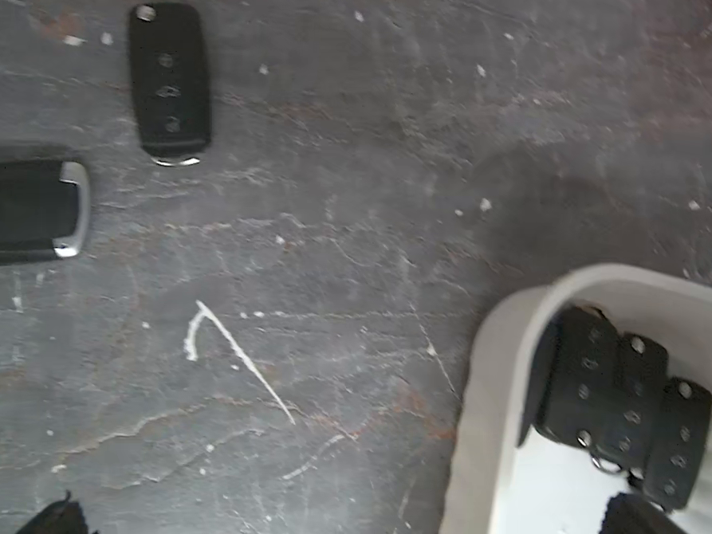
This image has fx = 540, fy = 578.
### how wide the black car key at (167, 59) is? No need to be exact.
Roughly 3 cm

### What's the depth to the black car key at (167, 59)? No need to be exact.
Roughly 24 cm

